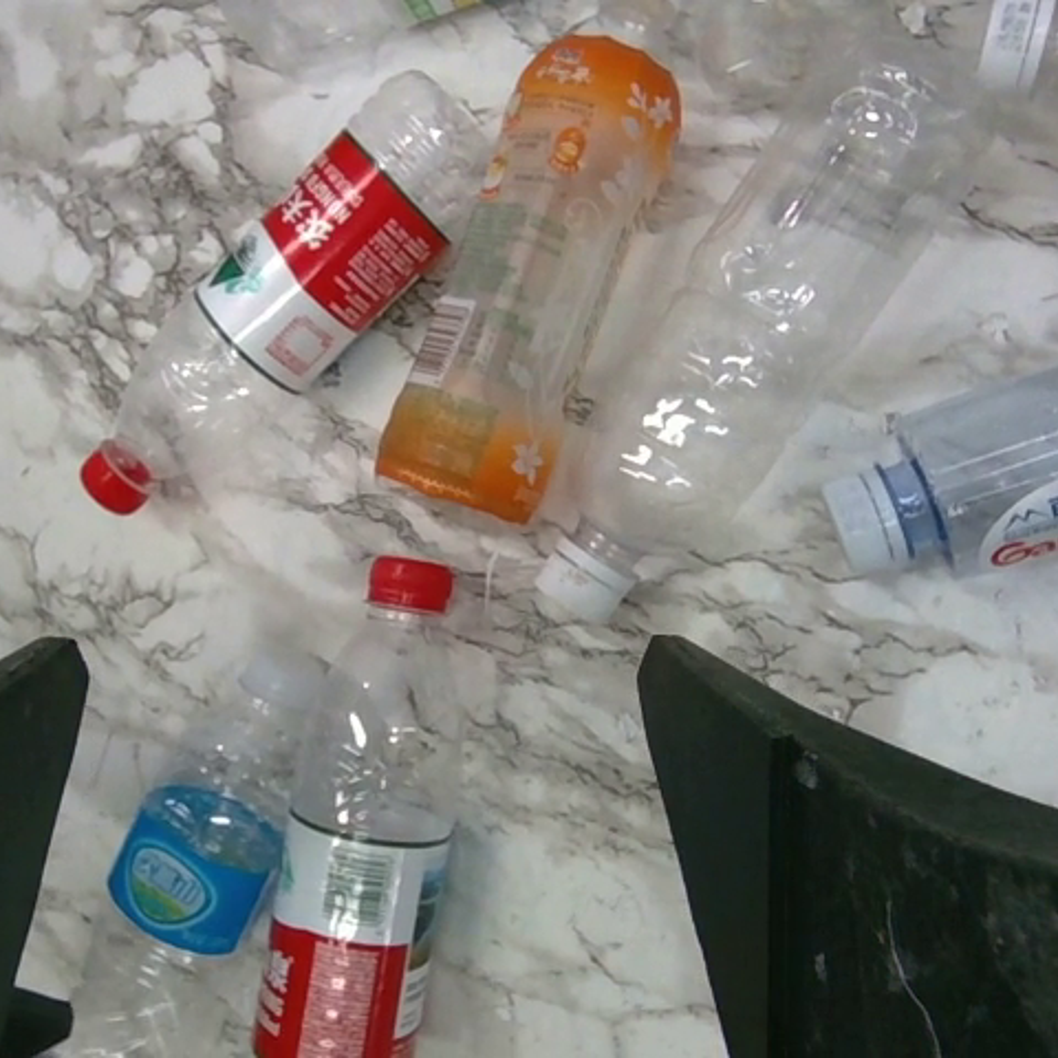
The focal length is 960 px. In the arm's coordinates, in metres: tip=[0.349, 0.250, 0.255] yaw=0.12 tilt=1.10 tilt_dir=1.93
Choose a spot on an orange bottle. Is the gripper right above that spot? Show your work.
Orange bottle: pixel (596, 111)
Going straight down, the gripper lands at: (642, 674)
Error right in the image ≈ 0.008 m (as if seen from straight overhead; perspective puts the point's pixel left of the landing spot)
Error up in the image ≈ 0.191 m
Image right, in the arm's axes = (cos(yaw), sin(yaw)) = (cos(0.12), sin(0.12)) = (0.993, 0.120)
Image up, in the arm's axes = (-sin(yaw), cos(yaw)) = (-0.120, 0.993)
Move = error right · image right + error up · image up = 0.008 · (0.993, 0.120) + 0.191 · (-0.120, 0.993) = (-0.015, 0.191) m
New position = tip + move = (0.349, 0.250) + (-0.015, 0.191) = (0.334, 0.441) m
Distance to move = √((-0.015)² + 0.191²) = 0.192 m
Lined up (within 0.02 m)? 0.192 ≥ 0.02, so no
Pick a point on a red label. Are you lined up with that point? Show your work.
Red label: pixel (349, 230)
Going straight down, the gripper lands at: (642, 674)
Error right in the image ≈ -0.090 m
Error up in the image ≈ 0.171 m
Image right, in the arm's axes = (cos(yaw), sin(yaw)) = (cos(0.12), sin(0.12)) = (0.993, 0.120)
Image up, in the arm's axes = (-sin(yaw), cos(yaw)) = (-0.120, 0.993)
Move = error right · image right + error up · image up = -0.090 · (0.993, 0.120) + 0.171 · (-0.120, 0.993) = (-0.110, 0.159) m
New position = tip + move = (0.349, 0.250) + (-0.110, 0.159) = (0.239, 0.409) m
Distance to move = √((-0.110)² + 0.159²) = 0.193 m
Lined up (within 0.02 m)? 0.193 ≥ 0.02, so no
